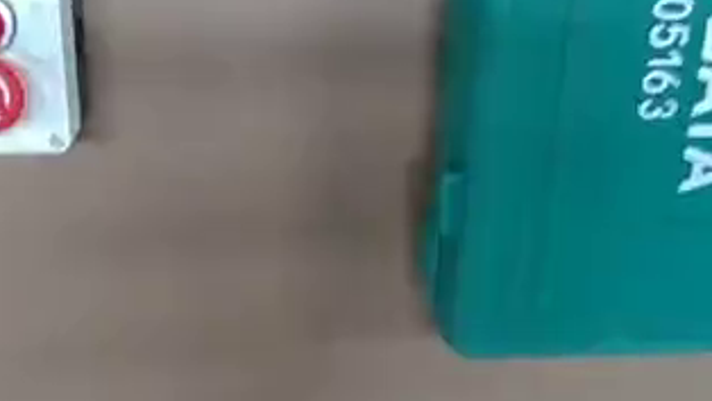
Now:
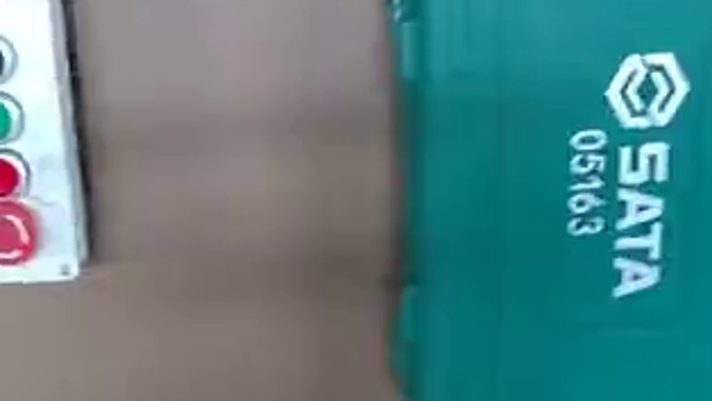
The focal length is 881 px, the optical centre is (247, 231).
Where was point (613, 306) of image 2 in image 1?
[678, 201]
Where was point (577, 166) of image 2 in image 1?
[656, 38]
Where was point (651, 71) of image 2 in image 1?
out of view
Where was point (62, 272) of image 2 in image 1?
[50, 144]
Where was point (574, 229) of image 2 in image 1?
[645, 113]
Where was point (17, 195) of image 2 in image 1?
[0, 48]
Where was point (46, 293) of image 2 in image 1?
[29, 169]
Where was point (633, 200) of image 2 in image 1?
out of view
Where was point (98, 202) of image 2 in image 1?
[91, 68]
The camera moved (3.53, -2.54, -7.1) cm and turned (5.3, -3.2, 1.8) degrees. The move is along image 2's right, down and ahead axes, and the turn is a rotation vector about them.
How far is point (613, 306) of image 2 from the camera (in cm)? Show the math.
In image 1: (678, 201)
Lens distortion: small
Without the rotation = (678, 201) rotated by (-5.3, 3.2, -1.8) degrees = (741, 268)
Disparity in x = 741 − 613 = 128 px
Pixels from centre = 741 − 247 = 494 px
Depth = (focal length × move right − pixels from centre × move ahead) ÷ disparity = (881 × 3.53 − 494 × (-7.1)) ÷ 128 = (3109.93 − (-3507.4)) ÷ 128 = 6617.33 ÷ 128 = 51.7 cm
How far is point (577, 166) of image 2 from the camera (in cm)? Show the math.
In image 1: (656, 38)
Lens distortion: small
Without the rotation = (656, 38) rotated by (-5.3, 3.2, -1.8) degrees = (705, 104)
Disparity in x = 705 − 577 = 128 px
Pixels from centre = 705 − 247 = 458 px
Depth = (focal length × move right − pixels from centre × move ahead) ÷ disparity = (881 × 3.53 − 458 × (-7.1)) ÷ 128 = (3109.93 − (-3251.8)) ÷ 128 = 6361.73 ÷ 128 = 49.7 cm
